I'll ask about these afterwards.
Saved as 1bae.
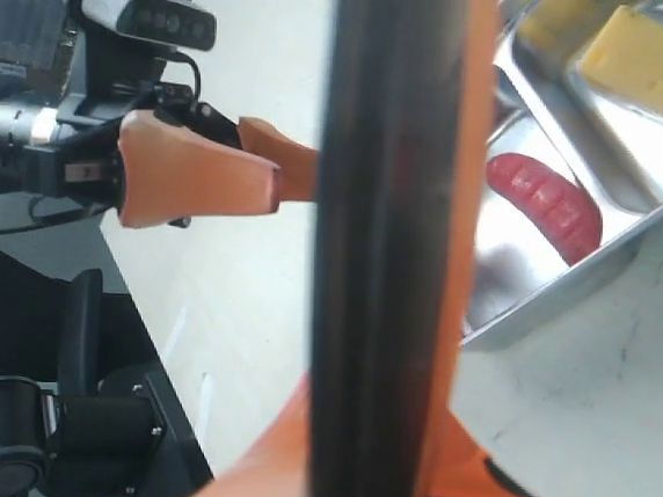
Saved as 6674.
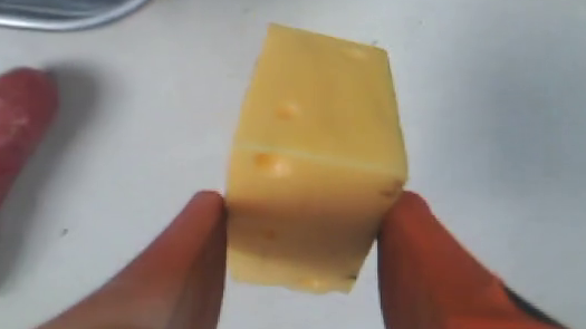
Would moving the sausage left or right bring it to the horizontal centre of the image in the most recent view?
right
